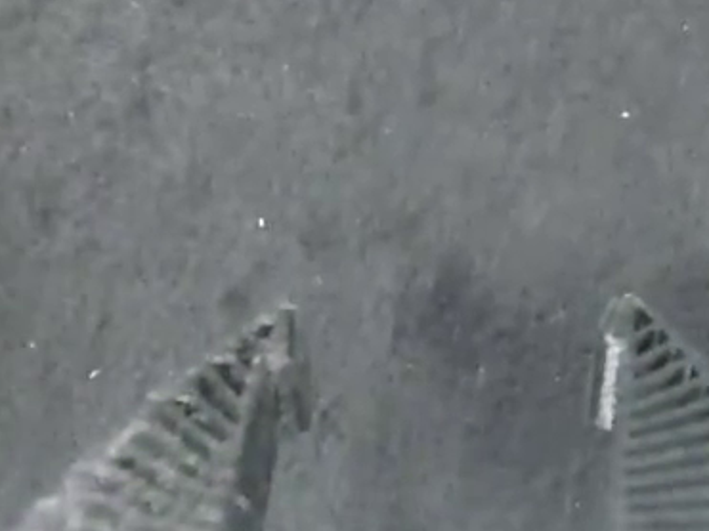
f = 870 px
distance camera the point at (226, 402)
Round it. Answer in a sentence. From where the picture was taken, the point at (226, 402) is about 4 in away.
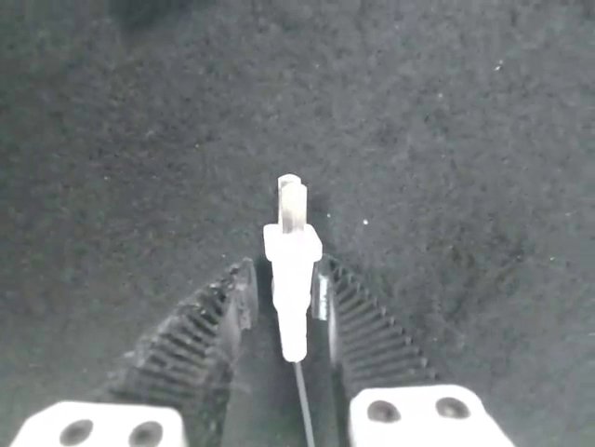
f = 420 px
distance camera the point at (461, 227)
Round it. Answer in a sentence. From where the picture was taken, the point at (461, 227) is about 5 in away.
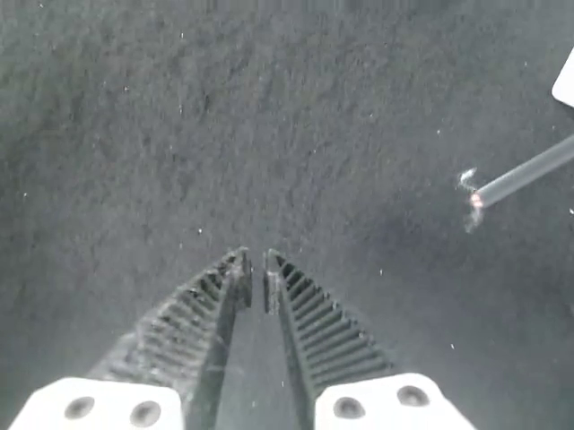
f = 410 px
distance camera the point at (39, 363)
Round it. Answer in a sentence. From where the picture was taken, the point at (39, 363) is about 8 in away.
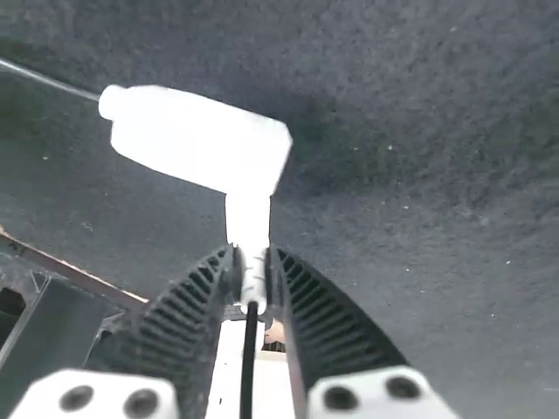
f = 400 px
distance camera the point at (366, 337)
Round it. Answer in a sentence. From where the picture was taken, the point at (366, 337) is about 4 in away.
